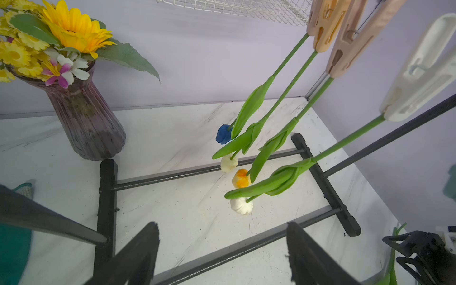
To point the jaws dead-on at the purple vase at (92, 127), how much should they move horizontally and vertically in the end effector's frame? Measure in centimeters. 25.4 centimeters to the left, 3.0 centimeters down
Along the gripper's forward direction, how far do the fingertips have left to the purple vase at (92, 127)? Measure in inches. 8.9 inches
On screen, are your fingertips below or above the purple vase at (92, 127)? below
